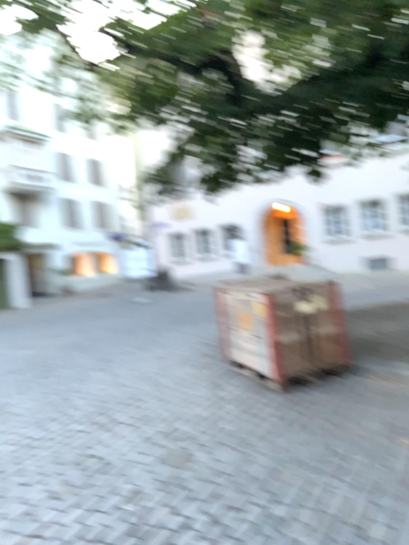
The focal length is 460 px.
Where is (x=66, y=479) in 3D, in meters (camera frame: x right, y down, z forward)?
(-0.91, 1.40, 3.02)

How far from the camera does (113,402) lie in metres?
4.39

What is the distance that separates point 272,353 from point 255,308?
47 cm

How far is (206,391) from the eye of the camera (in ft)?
14.8

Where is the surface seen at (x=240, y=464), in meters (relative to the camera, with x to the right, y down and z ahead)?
(0.24, 1.27, 2.95)

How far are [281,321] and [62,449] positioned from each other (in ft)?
7.77

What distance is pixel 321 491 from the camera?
2.52 meters

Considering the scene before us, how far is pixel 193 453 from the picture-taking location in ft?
10.4

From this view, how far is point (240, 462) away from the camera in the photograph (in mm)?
2982

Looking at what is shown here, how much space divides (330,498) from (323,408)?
141cm

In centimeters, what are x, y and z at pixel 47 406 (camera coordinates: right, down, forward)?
(-150, 134, 439)

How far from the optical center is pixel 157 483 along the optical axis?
283 cm

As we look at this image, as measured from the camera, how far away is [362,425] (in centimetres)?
340

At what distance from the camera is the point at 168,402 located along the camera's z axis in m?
4.28

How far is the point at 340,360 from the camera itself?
14.3 feet

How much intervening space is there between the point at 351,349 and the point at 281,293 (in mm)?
855

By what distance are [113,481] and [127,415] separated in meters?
1.14
